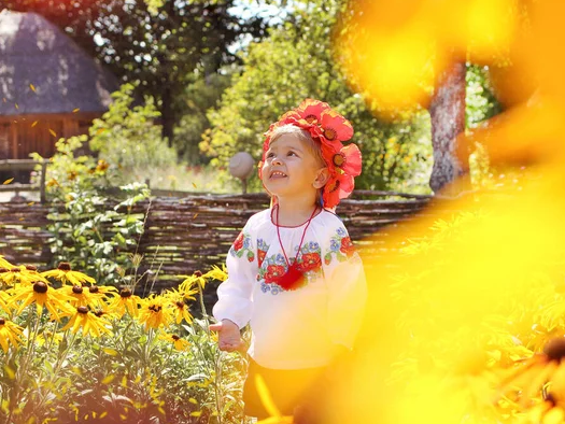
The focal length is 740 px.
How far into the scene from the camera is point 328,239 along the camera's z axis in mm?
2308

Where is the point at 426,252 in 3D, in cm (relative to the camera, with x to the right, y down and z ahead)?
(34, 10, 175)

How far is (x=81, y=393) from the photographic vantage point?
2.63 m

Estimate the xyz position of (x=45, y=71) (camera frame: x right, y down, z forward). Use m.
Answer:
(-6.59, -3.91, 20.56)

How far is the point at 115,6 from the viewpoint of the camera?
2551 centimetres

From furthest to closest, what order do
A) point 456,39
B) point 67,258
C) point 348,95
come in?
point 348,95, point 456,39, point 67,258

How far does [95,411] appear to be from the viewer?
9.01 ft

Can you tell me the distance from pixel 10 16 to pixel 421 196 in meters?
19.8

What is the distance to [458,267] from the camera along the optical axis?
4.28 ft

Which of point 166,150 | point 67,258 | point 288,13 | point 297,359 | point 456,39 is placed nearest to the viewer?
point 297,359

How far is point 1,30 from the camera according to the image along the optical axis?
71.8 feet

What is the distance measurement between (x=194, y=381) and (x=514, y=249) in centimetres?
208

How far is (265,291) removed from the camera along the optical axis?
2311 mm

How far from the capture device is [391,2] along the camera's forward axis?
7.81 meters

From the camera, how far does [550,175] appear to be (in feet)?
4.14

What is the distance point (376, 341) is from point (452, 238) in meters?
0.68

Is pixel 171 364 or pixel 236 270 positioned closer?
pixel 236 270

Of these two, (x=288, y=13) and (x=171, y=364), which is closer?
(x=171, y=364)

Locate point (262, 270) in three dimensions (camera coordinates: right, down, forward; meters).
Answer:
(-0.07, 0.19, 2.35)

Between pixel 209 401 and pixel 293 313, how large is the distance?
96 cm

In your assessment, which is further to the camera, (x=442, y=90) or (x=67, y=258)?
(x=442, y=90)

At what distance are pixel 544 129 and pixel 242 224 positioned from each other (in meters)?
3.02

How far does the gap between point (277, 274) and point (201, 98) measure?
25.0 metres
